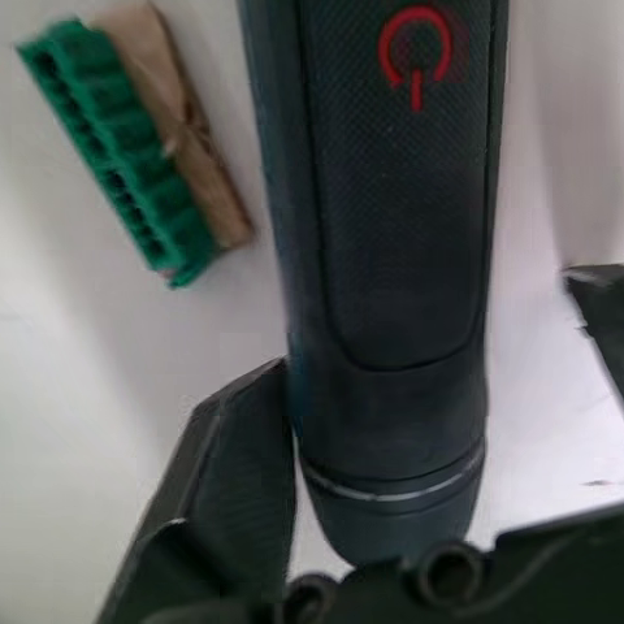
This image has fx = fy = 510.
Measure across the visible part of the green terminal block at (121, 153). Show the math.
Actual span ≈ 1.3 cm
Edges: (92, 171), (156, 133)
Span in pixels = sqrt((156 - 92)^2 + (171 - 133)^2) = 74 px
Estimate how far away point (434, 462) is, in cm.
9.4
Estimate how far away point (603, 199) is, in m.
0.10
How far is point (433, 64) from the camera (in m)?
0.07
